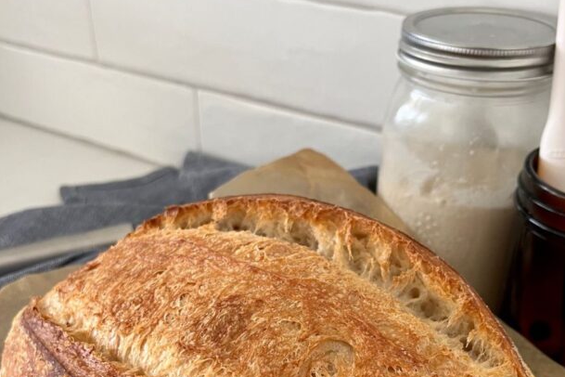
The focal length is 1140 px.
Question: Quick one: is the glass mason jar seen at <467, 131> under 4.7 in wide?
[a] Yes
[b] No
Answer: a

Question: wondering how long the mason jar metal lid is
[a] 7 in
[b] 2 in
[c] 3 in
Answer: c

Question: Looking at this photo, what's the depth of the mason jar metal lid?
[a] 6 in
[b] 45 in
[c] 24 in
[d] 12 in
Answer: c

